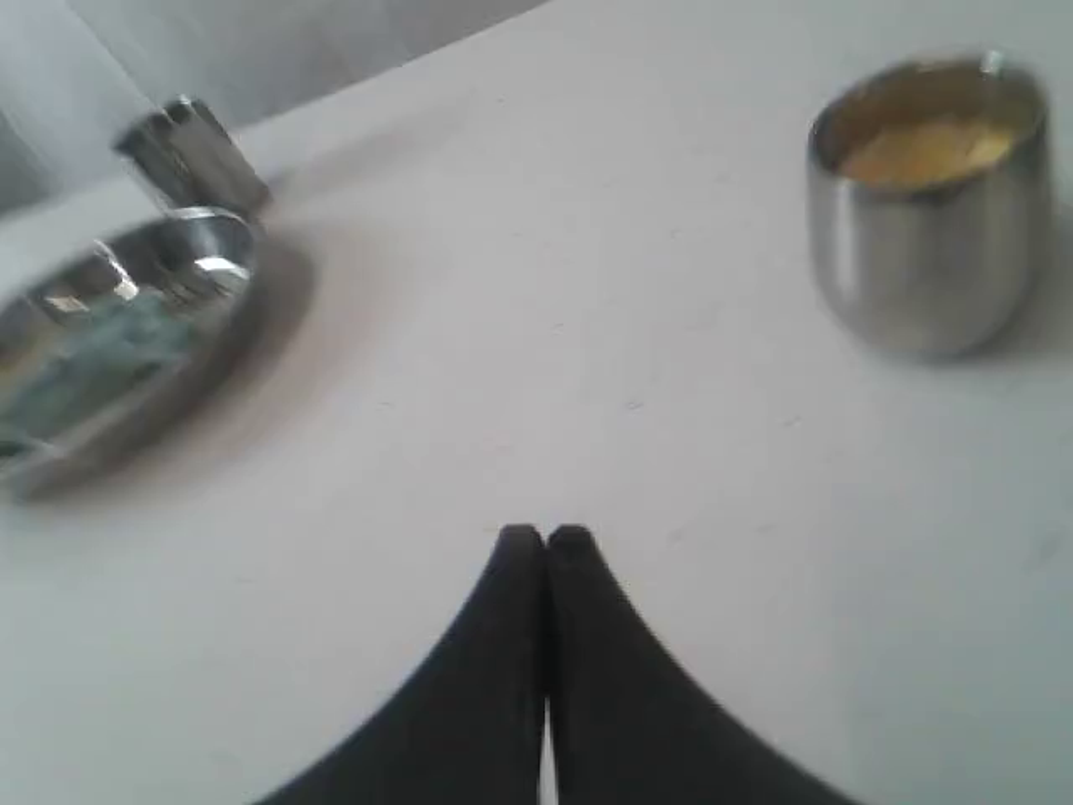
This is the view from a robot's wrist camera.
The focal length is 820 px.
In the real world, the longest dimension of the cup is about 101 mm.
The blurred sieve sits 485 mm from the camera.
